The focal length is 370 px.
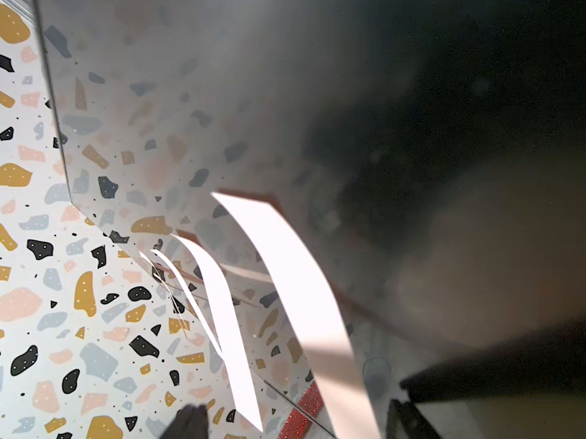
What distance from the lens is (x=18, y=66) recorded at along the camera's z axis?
26.72 inches

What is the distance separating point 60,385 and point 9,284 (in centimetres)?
18.6

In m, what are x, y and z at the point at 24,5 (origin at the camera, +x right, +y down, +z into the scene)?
(-0.481, -0.359, 0.664)

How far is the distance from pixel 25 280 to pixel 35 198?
0.136 m

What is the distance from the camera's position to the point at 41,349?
659mm

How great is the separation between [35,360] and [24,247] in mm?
183

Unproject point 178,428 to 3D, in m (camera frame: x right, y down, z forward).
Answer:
(-0.025, 0.043, 0.084)

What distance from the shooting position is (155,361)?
749 mm

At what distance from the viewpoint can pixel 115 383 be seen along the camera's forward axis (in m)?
0.710

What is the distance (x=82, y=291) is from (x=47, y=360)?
11.9 centimetres

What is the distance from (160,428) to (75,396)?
168 mm

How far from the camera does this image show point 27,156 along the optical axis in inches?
26.58

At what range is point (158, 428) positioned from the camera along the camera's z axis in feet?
2.423

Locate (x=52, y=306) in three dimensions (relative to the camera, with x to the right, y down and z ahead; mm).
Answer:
(-427, 143, 674)

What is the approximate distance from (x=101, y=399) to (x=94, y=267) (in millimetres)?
225

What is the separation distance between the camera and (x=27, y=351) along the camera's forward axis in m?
0.649

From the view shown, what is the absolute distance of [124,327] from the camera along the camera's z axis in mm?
727

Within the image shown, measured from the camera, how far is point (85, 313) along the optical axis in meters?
0.697
